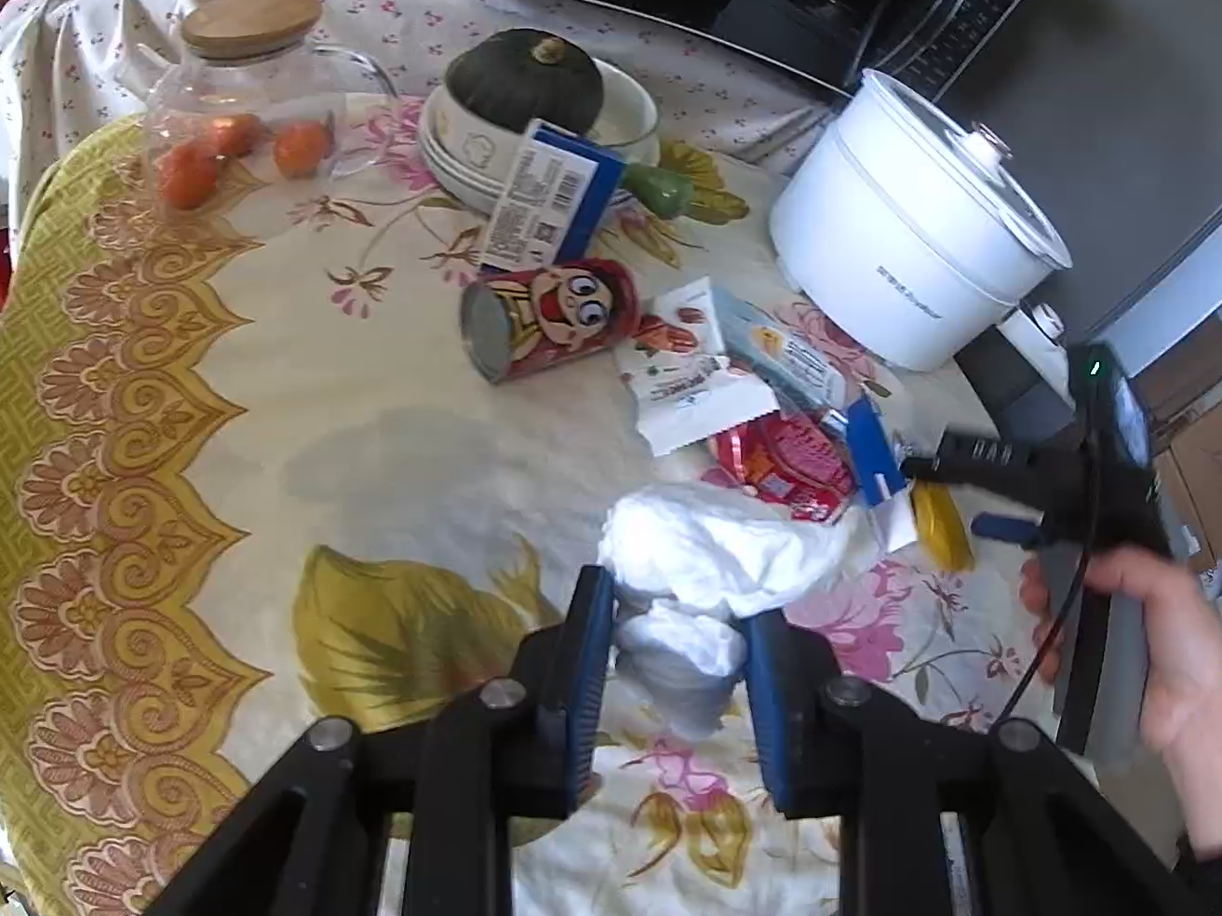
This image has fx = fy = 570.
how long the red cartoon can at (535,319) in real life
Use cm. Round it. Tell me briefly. Probably 9 cm.
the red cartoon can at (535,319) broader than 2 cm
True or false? true
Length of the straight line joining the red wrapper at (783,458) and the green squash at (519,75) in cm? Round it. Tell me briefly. Roughly 27 cm.
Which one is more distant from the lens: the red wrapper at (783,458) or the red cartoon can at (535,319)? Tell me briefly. Looks like the red wrapper.
